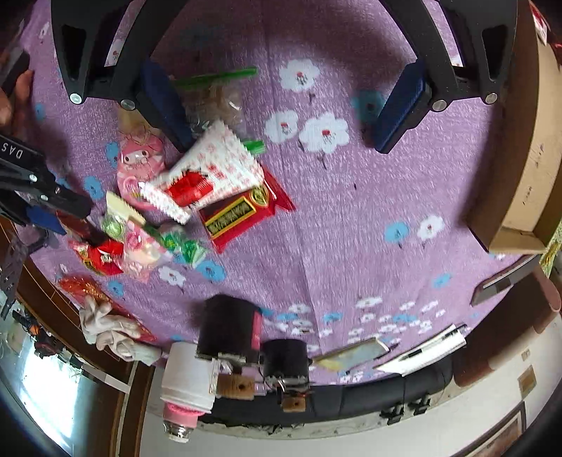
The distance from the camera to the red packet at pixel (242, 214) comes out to 0.117 meters.
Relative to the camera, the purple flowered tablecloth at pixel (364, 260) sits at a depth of 0.158 meters.
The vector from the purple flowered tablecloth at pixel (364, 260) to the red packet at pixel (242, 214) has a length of 0.102 meters.
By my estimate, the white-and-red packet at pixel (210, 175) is 0.098 meters from the camera.
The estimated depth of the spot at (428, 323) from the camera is 0.243 meters.
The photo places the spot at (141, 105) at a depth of 0.064 meters.
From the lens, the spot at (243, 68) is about 0.090 meters away.
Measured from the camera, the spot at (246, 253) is 0.155 meters away.
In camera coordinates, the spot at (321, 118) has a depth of 0.105 meters.
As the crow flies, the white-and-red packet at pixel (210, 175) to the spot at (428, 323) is 0.346 meters.
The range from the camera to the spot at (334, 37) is 0.079 meters.
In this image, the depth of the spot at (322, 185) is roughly 0.126 meters.
